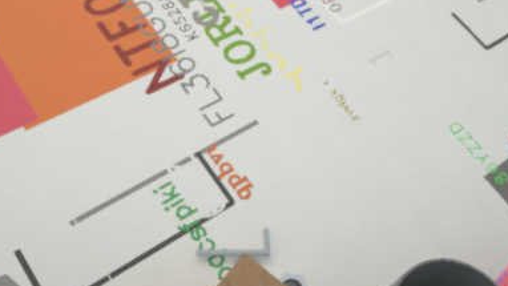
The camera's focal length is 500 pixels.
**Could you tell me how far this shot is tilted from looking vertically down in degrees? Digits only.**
30

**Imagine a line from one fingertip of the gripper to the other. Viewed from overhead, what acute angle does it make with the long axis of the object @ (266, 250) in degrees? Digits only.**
3

